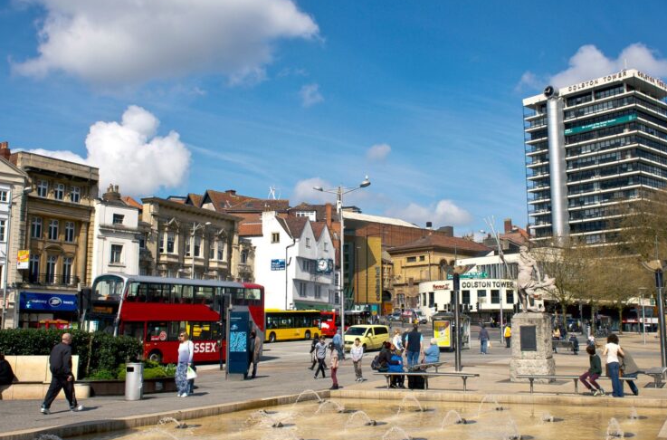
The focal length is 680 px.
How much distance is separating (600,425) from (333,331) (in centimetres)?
4470

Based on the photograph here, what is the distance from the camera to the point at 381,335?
44.8 m

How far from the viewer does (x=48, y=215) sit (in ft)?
169

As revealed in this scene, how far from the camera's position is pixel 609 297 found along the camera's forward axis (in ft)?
187

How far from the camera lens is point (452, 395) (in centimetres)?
1705

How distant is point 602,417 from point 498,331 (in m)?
64.0

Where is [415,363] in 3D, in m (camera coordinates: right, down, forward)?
(2.68, 4.67, 22.07)

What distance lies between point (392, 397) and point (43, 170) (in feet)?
138

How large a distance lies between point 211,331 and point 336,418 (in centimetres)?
1956

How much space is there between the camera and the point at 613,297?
57.0m

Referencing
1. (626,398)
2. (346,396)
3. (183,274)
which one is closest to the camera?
(626,398)

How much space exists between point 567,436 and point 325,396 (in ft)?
25.1

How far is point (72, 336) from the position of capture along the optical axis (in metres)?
19.0

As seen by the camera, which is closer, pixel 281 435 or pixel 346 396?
pixel 281 435

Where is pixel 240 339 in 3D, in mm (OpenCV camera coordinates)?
(-3221, 4114, 23516)

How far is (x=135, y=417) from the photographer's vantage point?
1296 cm

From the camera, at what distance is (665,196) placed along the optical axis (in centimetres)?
6111

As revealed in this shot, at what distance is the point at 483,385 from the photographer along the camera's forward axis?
65.6 ft

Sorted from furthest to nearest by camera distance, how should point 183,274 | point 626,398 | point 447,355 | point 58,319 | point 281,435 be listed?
point 183,274
point 58,319
point 447,355
point 626,398
point 281,435

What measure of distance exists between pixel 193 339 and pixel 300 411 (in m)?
17.9

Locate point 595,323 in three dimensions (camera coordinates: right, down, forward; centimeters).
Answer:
(2760, 1090, 7118)

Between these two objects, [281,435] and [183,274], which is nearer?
[281,435]

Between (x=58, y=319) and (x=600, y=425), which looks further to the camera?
(x=58, y=319)
